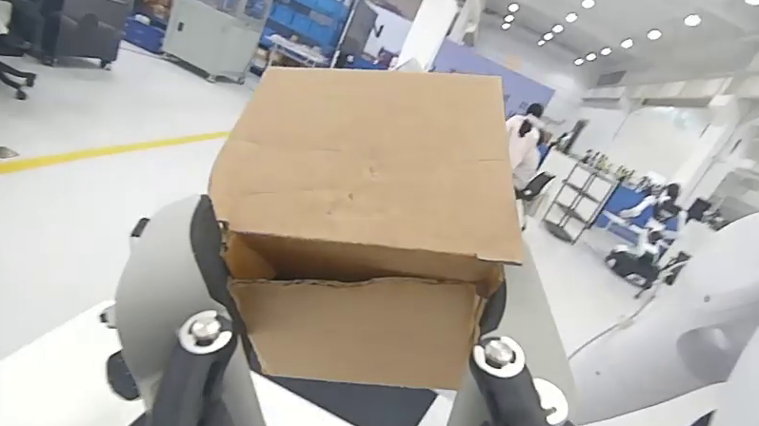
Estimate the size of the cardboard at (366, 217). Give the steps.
True size ~ 10.3 cm
Endpoints: (360, 382), (372, 72)
Size in pixels = sqrt((372 - 360)**2 + (382 - 72)**2) = 310 px
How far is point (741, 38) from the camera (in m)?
6.82
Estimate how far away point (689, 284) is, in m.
0.39
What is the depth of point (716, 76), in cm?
712.3
